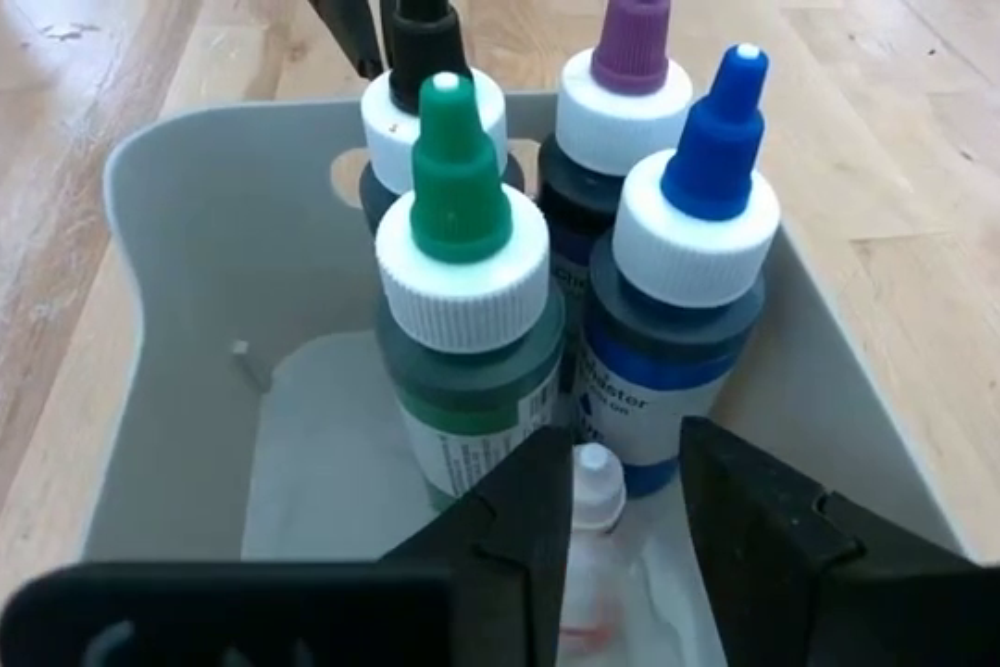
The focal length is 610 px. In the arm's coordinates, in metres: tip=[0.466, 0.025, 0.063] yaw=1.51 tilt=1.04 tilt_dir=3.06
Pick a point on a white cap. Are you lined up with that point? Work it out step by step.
White cap: pixel (687, 258)
Spot straight below the gripper: (615, 497)
Error right in the image ~ 0.008 m
Error up in the image ~ 0.019 m
Image right, in the arm's axes = (cos(yaw), sin(yaw)) = (cos(1.51), sin(1.51)) = (0.061, 0.998)
Image up, in the arm's axes = (-sin(yaw), cos(yaw)) = (-0.998, 0.061)
Move = error right * image right + error up * image up = 0.008 * (0.061, 0.998) + 0.019 * (-0.998, 0.061) = (-0.018, 0.009) m
New position = tip + move = (0.466, 0.025) + (-0.018, 0.009) = (0.448, 0.034) m
Distance to move = sqrt((-0.018)**2 + 0.009**2) = 0.02012 m
Lined up (within 0.02 m)? 0.02012 >= 0.02, so no
